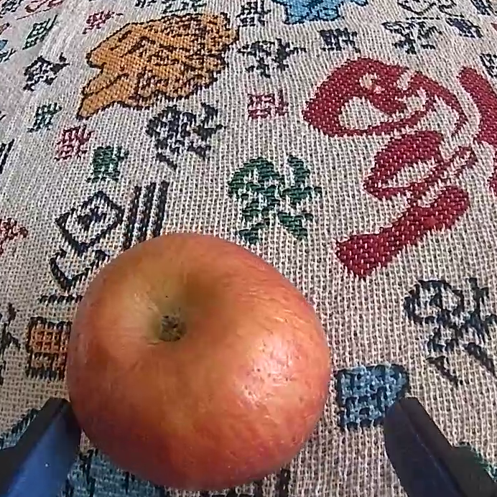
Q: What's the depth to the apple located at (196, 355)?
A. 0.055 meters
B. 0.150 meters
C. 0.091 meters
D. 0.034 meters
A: C.
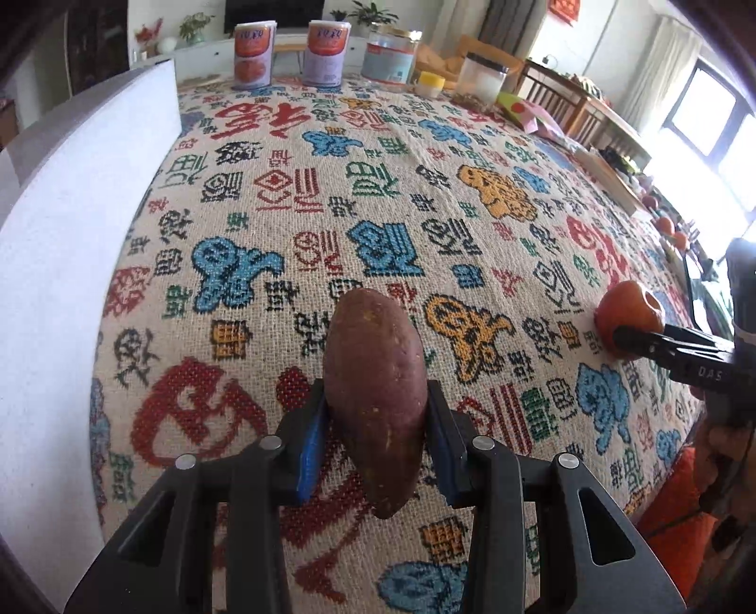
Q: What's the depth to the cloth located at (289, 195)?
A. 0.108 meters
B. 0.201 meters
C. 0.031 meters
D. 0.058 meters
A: B.
